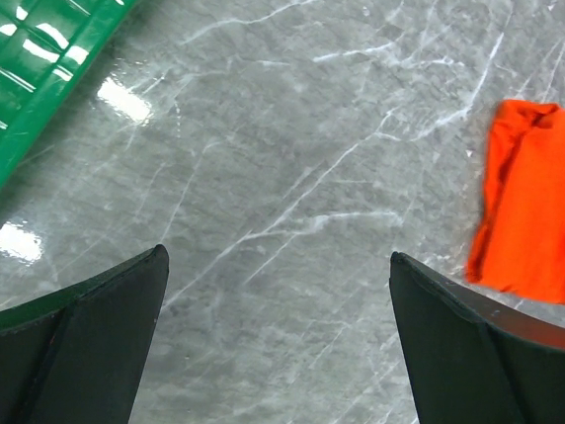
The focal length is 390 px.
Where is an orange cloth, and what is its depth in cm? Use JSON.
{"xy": [541, 247], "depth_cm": 44.1}
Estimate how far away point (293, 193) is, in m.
0.31
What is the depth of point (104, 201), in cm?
25.3
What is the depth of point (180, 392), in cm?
29.3
